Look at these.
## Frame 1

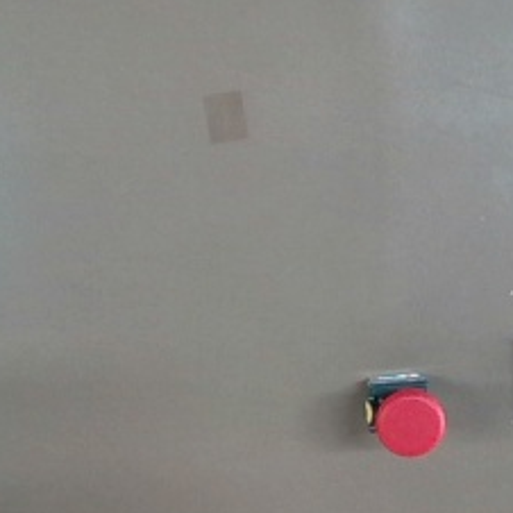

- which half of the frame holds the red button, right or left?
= right
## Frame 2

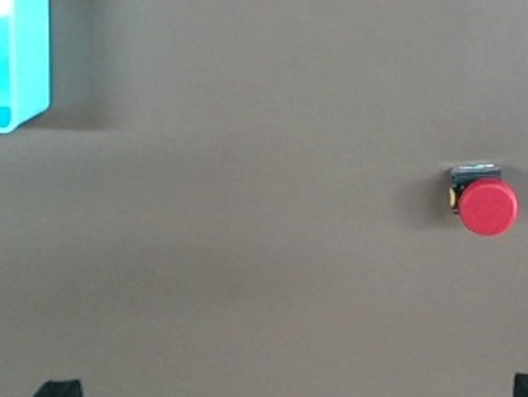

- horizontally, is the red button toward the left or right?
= right
